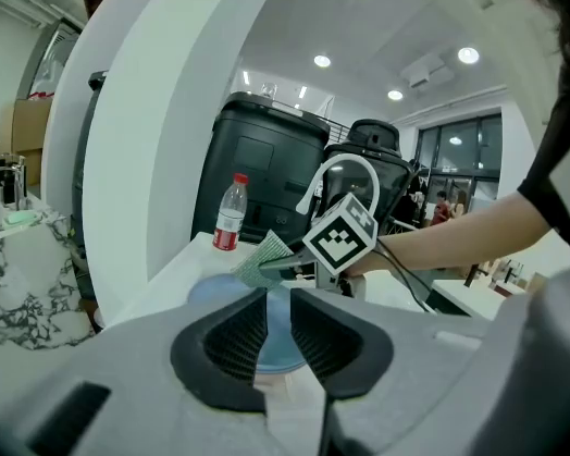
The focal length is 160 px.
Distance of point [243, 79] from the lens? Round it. Estimated at 439cm.
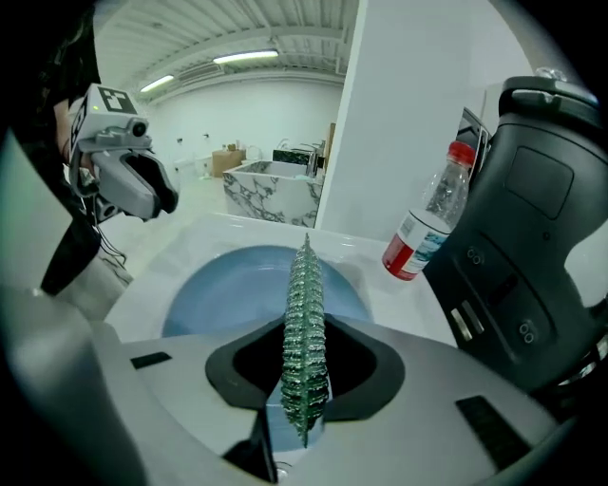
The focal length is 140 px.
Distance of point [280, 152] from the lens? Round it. Estimated at 125cm.
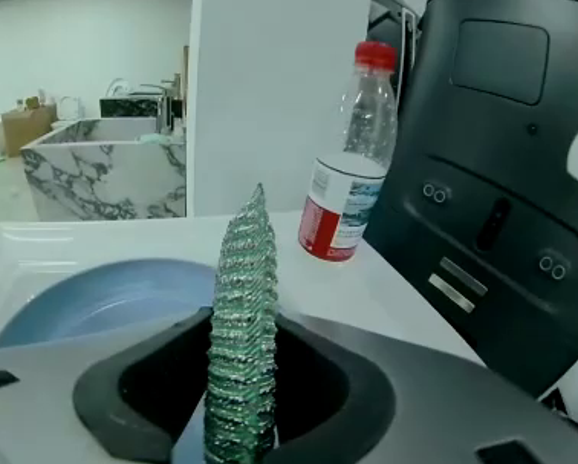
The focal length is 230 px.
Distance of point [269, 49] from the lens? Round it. Estimated at 23cm.
